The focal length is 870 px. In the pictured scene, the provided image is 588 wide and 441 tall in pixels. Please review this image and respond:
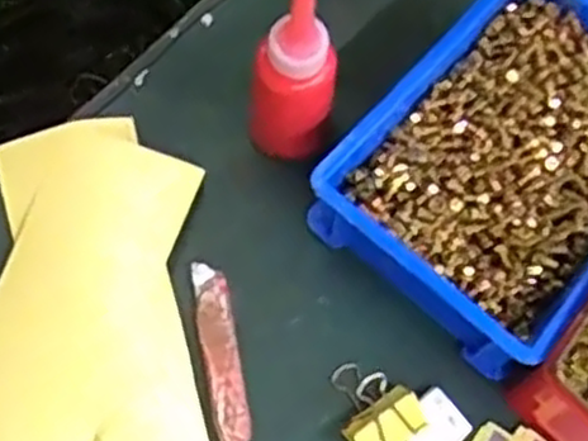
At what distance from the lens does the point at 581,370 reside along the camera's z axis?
43.1cm

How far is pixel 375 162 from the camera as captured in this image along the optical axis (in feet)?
1.57

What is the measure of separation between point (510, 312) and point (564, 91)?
0.426 ft

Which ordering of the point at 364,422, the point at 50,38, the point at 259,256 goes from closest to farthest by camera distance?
1. the point at 364,422
2. the point at 259,256
3. the point at 50,38

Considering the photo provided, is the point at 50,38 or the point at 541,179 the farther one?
the point at 50,38

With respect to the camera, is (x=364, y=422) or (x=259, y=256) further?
(x=259, y=256)

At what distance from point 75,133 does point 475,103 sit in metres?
0.23

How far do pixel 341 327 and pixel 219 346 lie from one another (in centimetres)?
7.0

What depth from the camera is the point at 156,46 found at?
1.759ft

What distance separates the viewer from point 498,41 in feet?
1.63

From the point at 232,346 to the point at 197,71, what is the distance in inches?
6.97

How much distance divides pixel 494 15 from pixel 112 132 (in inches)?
9.08

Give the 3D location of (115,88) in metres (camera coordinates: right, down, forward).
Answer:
(-0.108, -0.080, 0.526)

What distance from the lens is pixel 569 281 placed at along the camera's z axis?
17.95 inches

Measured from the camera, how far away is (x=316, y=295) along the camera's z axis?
0.49m

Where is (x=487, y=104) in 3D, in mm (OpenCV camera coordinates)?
(108, -65, 490)

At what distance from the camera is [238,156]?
1.743 feet

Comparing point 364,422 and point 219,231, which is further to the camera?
point 219,231

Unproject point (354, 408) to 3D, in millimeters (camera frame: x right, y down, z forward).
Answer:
(32, 102, 470)

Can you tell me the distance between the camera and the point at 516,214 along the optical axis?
1.555 ft

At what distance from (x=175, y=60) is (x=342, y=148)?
0.14m

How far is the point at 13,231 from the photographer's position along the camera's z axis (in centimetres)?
48.2

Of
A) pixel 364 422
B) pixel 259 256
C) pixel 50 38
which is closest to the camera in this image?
pixel 364 422
